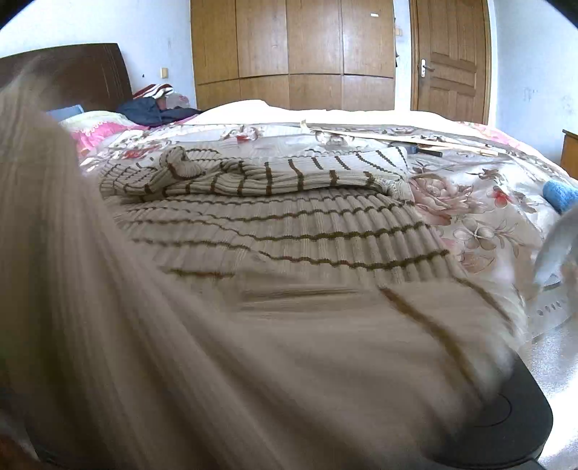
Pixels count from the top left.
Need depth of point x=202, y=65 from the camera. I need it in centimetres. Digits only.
168.2
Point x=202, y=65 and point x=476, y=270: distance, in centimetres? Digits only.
228.4
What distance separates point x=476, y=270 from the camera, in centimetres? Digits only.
15.0
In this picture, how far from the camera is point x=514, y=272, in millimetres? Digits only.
135
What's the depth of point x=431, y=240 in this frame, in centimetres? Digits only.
10.9
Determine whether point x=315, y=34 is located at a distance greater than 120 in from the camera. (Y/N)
N
